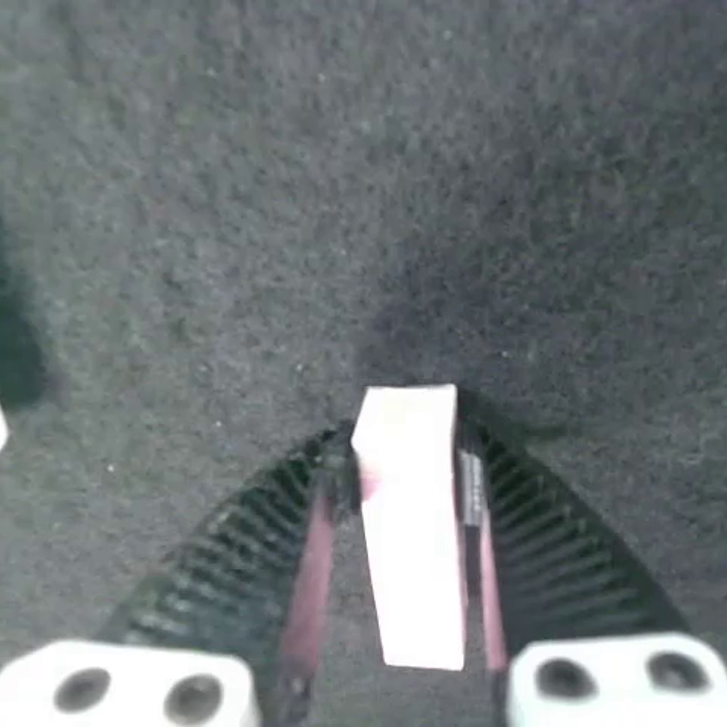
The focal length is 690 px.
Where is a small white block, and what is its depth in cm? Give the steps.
Pixel: (406, 561)
Opposite edges: (364, 530), (458, 527)
Size in pixels = √((458 − 364)² + (530 − 527)²) = 94 px
True size ≈ 1.8 cm
Distance = focal length × true size ÷ size in pixels = 690 × 1.8 ÷ 94 = 13.2 cm
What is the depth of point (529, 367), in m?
0.117
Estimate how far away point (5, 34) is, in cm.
9.5
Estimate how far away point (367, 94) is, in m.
0.095
